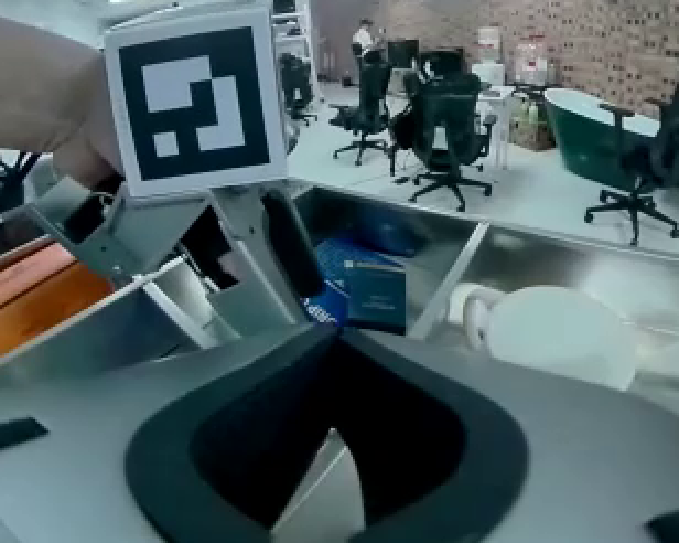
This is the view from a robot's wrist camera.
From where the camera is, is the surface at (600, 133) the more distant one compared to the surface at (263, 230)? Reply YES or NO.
YES
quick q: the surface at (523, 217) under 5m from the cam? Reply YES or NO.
YES
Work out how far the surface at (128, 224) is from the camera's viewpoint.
0.132m
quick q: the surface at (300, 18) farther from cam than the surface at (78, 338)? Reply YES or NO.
YES
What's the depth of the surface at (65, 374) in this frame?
0.240m
